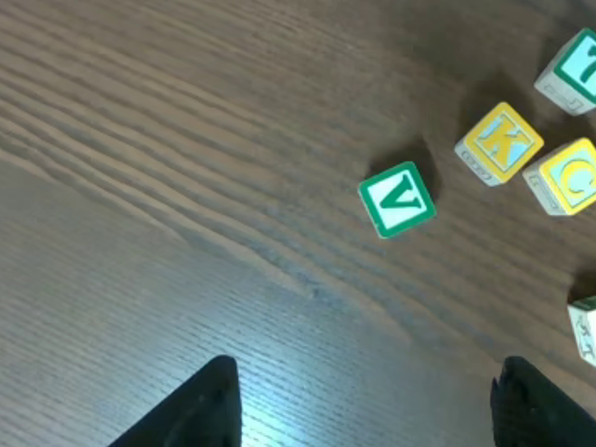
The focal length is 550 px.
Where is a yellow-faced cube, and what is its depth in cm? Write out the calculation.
Position in the image: (499, 145)
Endpoints: (477, 123), (521, 167)
Size in pixels = √((521 - 477)² + (167 - 123)²) = 62 px
Actual size ≈ 3.1 cm
Depth = focal length × actual size / size in pixels = 550 × 3.1 / 62 = 27.5 cm
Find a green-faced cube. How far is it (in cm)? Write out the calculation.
Position in the image: (395, 194)
Endpoints: (383, 171), (410, 228)
Size in pixels = √((410 - 383)² + (228 - 171)²) = 63 px
Actual size ≈ 3.1 cm
Depth = focal length × actual size / size in pixels = 550 × 3.1 / 63 = 27.1 cm
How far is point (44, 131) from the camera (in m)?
0.30
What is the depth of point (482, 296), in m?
0.30
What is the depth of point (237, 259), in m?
0.30
